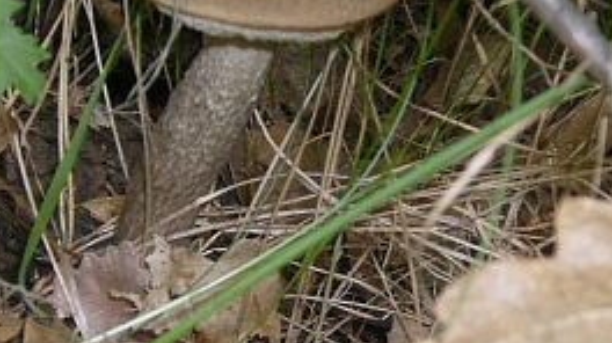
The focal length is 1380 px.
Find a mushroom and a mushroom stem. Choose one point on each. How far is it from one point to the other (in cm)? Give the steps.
Mushroom: pixel (244, 3), depth: about 35.1 cm
Mushroom stem: pixel (195, 137), depth: about 42.6 cm
Gap in the image plane: about 3.4 cm
Depth gap = 42.6 - 35.1 = 7.5 cm
Total distance = sqrt(gap in the image plane^2 + depth gap^2) = sqrt(3.4^2 + 7.5^2) = 8.2 cm
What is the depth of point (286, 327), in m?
0.423
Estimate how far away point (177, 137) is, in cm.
42.6
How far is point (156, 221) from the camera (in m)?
0.433
